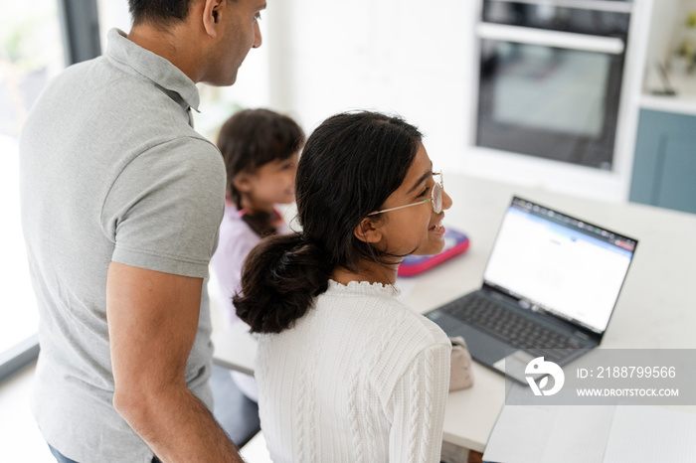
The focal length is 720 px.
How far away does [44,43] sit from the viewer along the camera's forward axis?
2734 millimetres

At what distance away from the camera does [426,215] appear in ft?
3.99

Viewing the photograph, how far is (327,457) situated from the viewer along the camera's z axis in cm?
119

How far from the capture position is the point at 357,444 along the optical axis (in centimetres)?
114

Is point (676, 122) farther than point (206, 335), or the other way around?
point (676, 122)

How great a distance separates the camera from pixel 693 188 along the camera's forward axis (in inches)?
124

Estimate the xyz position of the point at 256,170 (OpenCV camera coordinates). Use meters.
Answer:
(-0.25, -0.16, 1.92)

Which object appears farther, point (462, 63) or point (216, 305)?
point (462, 63)

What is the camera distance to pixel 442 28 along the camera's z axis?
3.73 m

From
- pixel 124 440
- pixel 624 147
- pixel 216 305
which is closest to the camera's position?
pixel 124 440

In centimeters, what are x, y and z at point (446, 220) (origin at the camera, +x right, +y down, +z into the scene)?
(30, -3, 219)

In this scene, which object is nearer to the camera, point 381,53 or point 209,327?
point 209,327

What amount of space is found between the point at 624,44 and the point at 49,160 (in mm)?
2915

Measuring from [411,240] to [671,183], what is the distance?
240 centimetres

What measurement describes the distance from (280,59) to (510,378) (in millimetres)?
3191

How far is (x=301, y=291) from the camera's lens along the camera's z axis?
118cm

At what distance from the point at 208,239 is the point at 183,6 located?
38 centimetres

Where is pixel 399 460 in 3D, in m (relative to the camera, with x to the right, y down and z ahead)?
(0.08, 0.35, 1.11)

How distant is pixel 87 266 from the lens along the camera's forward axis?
3.68 ft

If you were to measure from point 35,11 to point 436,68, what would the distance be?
201cm

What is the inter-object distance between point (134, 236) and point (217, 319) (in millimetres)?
1817

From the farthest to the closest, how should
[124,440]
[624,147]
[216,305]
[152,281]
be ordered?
[624,147]
[216,305]
[124,440]
[152,281]

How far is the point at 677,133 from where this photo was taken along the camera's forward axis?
3.12 m
